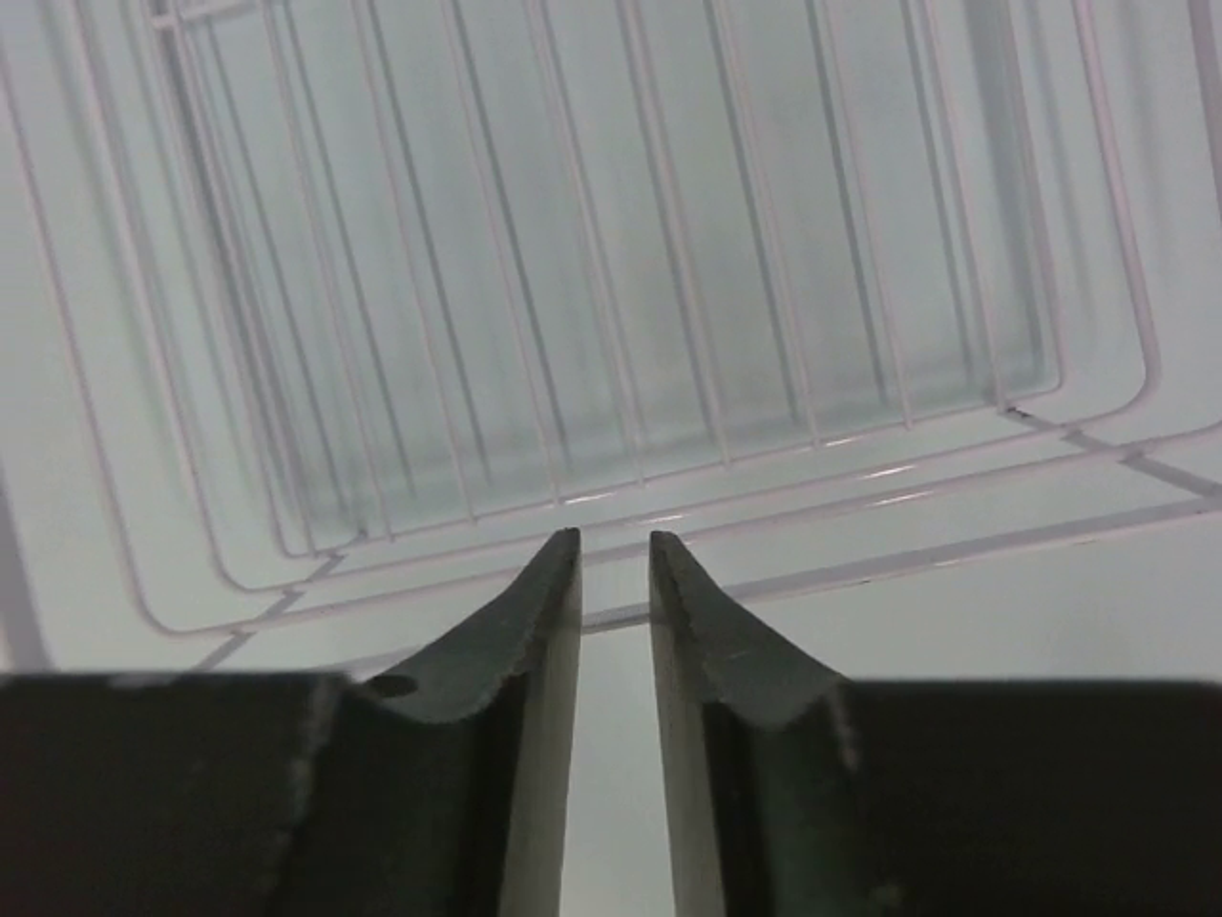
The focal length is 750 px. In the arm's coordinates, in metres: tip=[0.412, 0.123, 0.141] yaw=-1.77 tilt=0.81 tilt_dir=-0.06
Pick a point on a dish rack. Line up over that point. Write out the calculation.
Dish rack: at (426, 285)
Spot straight below the gripper: (668, 482)
Offset right in the picture ≈ -0.085 m
Offset up in the picture ≈ 0.071 m
Picture right, in the arm's axes = (cos(yaw), sin(yaw)) = (cos(-1.77), sin(-1.77)) = (-0.198, -0.980)
Picture up, in the arm's axes = (-sin(yaw), cos(yaw)) = (0.980, -0.198)
Move = offset right * picture right + offset up * picture up = -0.085 * (-0.198, -0.980) + 0.071 * (0.980, -0.198) = (0.086, 0.069) m
Goal = tip + move = (0.412, 0.123) + (0.086, 0.069) = (0.498, 0.192) m
Distance to move = sqrt(0.086^2 + 0.069^2) = 0.110 m
Lined up to begin with (within 0.02 m)? 0.110 >= 0.02, so no
